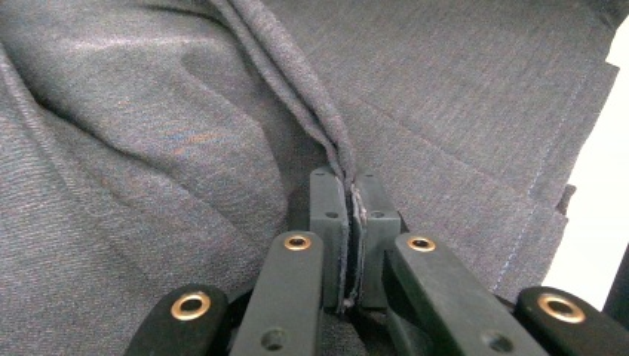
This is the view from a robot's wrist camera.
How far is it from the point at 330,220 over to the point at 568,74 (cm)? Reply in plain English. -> Measured in 3D, the distance from the point at 330,220 to the point at 568,74 is 14.7 cm.
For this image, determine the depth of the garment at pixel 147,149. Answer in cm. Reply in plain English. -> From the viewpoint of this photo, the garment at pixel 147,149 is 9.9 cm away.
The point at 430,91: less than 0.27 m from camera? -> Yes
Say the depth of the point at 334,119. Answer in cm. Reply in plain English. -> From where the picture was taken, the point at 334,119 is about 10.9 cm away.
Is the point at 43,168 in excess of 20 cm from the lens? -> No
